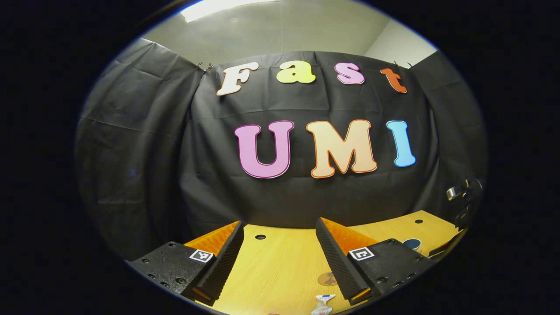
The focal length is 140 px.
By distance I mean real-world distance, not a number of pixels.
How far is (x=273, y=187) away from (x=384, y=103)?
32.94 inches

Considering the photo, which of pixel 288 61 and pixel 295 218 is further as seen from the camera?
pixel 288 61

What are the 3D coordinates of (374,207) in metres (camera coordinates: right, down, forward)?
(0.473, 0.267, 0.550)

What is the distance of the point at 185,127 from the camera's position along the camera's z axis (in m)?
0.73

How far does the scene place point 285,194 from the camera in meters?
0.64

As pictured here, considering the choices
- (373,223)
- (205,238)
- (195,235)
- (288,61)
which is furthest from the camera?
(288,61)

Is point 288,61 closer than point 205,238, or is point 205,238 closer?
point 205,238

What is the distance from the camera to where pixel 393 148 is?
0.55 meters

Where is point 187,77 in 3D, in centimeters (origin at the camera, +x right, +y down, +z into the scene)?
(-75.7, -76.0, 75.5)

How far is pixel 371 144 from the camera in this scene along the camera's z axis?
0.58 metres

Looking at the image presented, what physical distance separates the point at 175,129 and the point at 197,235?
748 millimetres

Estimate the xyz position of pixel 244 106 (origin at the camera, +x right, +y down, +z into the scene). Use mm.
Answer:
(-202, -347, 729)

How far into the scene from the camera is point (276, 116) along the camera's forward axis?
67.7 centimetres

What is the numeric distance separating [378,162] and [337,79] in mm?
603

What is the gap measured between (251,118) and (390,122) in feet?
2.50

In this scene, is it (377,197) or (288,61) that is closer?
(377,197)

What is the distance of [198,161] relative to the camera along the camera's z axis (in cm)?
69.9

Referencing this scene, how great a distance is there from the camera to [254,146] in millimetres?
669

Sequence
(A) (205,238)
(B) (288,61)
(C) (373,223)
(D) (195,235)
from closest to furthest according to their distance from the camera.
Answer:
(A) (205,238), (C) (373,223), (D) (195,235), (B) (288,61)

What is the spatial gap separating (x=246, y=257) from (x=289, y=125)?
663mm

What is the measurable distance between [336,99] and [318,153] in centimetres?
36.7

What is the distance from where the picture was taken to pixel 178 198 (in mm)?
652

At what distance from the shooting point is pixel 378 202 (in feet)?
1.79
